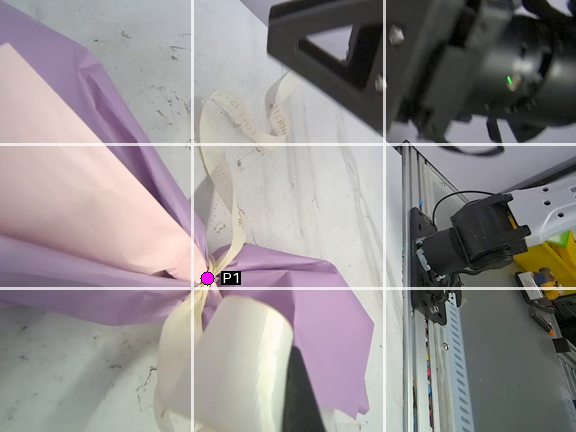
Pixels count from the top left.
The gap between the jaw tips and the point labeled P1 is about 0.117 metres.
